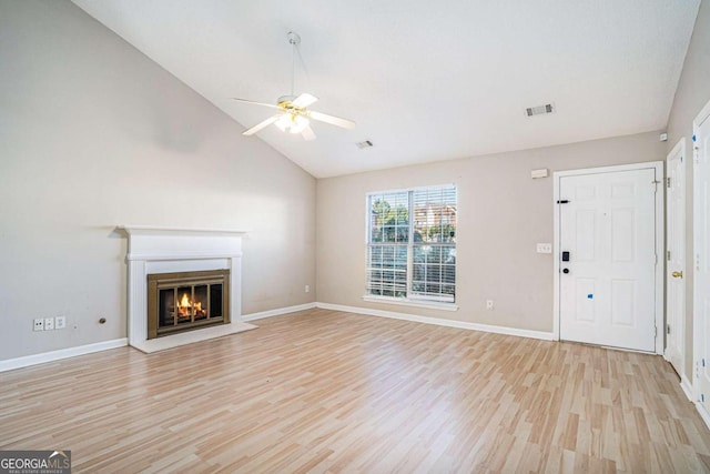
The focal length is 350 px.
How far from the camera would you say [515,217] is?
16.0 feet

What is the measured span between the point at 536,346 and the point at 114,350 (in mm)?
5081

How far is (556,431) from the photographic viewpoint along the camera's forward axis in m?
2.36

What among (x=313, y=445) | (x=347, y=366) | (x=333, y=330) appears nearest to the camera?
(x=313, y=445)

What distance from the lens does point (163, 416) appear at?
2523mm

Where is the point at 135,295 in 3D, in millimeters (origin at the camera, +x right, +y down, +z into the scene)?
(-2713, 728, 4293)

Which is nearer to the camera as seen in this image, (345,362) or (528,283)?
(345,362)

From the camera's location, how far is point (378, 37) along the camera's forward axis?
133 inches

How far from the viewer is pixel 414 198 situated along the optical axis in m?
5.94

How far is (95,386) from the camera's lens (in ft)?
10.0

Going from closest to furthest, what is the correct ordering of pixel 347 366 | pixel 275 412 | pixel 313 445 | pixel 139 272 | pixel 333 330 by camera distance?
pixel 313 445 → pixel 275 412 → pixel 347 366 → pixel 139 272 → pixel 333 330

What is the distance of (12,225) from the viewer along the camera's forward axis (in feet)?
11.4

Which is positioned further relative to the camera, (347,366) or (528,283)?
(528,283)

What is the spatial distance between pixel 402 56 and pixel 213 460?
375cm

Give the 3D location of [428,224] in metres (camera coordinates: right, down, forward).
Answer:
(1.23, -0.20, 5.77)

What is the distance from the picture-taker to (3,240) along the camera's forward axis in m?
3.42

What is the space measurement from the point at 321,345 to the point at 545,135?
391 cm

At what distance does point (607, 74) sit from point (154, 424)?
4916mm

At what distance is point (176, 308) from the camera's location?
475cm

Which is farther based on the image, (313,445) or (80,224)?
(80,224)

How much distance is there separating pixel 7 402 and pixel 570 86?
5797 mm

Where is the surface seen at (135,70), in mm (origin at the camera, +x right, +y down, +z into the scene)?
(-2733, -2076, 4324)

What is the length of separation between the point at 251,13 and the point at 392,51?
56.8 inches
